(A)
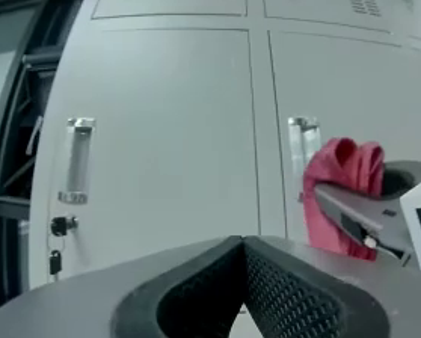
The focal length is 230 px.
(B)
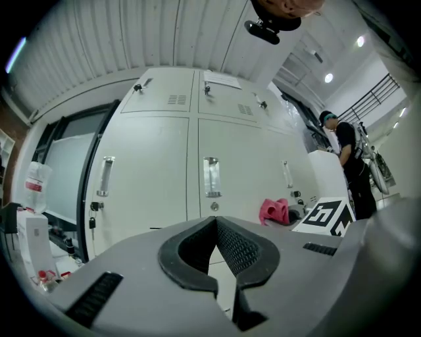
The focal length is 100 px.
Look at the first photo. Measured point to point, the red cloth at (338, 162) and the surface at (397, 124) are 7.6 inches apart.
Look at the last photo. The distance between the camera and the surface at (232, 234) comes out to 3.0 inches.
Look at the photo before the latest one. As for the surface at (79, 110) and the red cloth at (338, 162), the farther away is the surface at (79, 110).
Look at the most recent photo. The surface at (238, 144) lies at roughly 12.4 inches from the camera.
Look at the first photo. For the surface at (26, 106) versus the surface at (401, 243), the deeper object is the surface at (26, 106).
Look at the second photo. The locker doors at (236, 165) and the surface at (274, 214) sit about 6.5 inches from each other.
